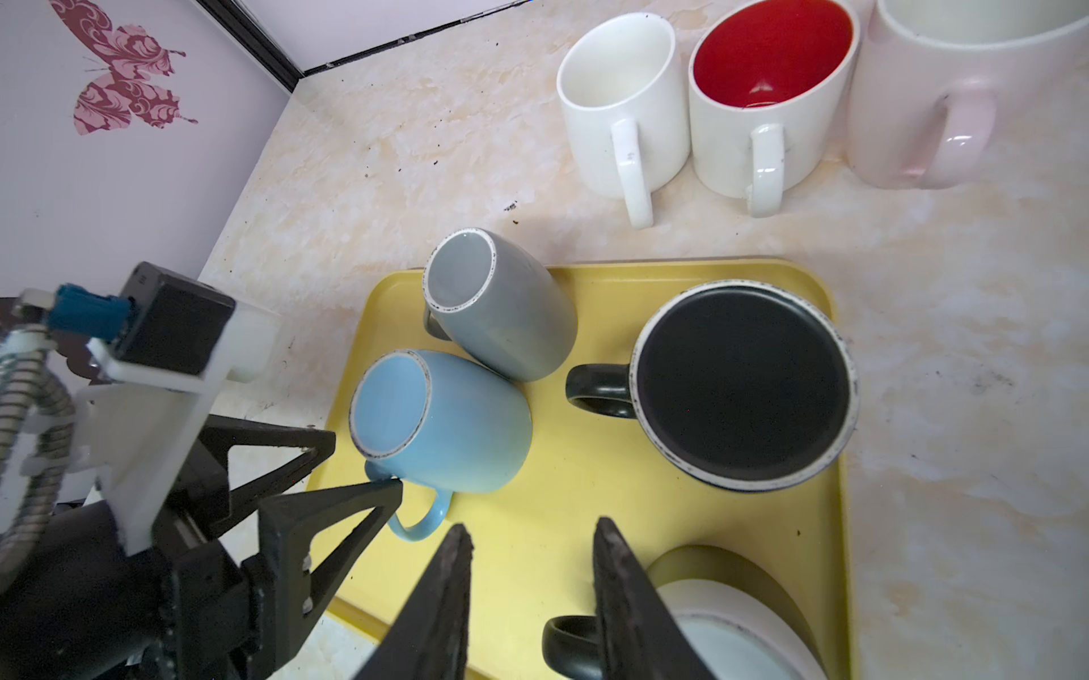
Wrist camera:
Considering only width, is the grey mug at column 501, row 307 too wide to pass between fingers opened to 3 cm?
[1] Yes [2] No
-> 1
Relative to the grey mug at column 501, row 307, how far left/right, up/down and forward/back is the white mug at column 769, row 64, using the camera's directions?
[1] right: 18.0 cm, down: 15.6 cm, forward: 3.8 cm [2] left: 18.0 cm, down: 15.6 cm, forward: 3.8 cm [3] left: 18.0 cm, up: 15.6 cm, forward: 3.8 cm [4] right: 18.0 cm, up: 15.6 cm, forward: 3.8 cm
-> 4
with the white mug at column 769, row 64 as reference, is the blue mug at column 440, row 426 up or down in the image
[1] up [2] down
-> 2
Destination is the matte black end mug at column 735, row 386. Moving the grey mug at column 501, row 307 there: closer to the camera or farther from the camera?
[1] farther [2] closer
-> 2
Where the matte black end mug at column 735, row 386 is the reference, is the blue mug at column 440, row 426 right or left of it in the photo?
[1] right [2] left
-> 2
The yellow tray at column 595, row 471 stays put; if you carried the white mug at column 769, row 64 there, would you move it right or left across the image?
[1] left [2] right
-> 1
